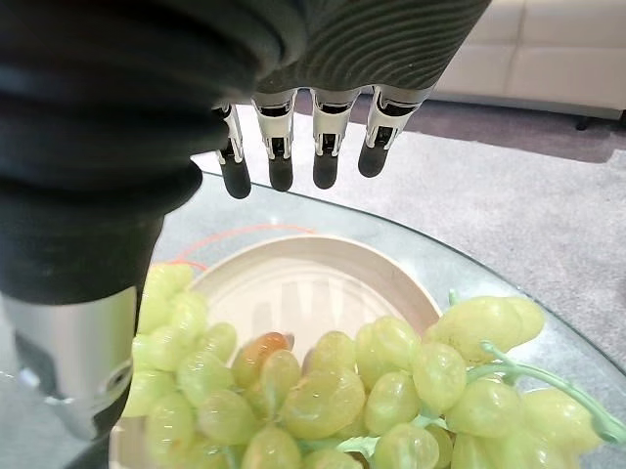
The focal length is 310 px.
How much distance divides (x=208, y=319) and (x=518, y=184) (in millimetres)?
950

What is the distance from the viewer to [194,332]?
0.626 feet

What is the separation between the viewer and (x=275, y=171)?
0.579 feet

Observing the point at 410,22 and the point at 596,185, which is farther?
the point at 596,185

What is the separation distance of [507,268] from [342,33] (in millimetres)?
776

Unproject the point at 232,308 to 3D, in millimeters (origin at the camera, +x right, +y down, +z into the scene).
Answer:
(-48, 43, 229)

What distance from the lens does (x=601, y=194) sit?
782mm

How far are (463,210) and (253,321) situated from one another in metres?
0.778

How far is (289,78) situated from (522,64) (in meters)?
1.148

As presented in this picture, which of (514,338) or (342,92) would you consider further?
(514,338)

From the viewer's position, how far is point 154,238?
64 millimetres

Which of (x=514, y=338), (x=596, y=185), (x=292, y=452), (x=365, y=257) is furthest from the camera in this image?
(x=596, y=185)

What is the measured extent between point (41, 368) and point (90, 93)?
0.061 meters

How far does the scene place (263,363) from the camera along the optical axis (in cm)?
16.6

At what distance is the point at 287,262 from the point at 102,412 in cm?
16.7

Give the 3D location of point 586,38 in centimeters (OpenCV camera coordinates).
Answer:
(72.8, -53.6, 76.9)

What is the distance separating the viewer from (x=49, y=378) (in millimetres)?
72

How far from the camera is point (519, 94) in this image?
3.104 feet

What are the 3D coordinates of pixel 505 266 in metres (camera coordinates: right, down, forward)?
(0.459, 0.035, 0.692)

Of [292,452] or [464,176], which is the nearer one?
[292,452]

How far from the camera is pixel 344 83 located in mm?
81

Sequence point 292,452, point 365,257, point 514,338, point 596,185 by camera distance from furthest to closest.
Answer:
1. point 596,185
2. point 365,257
3. point 514,338
4. point 292,452

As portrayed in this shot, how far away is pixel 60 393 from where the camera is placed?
79mm
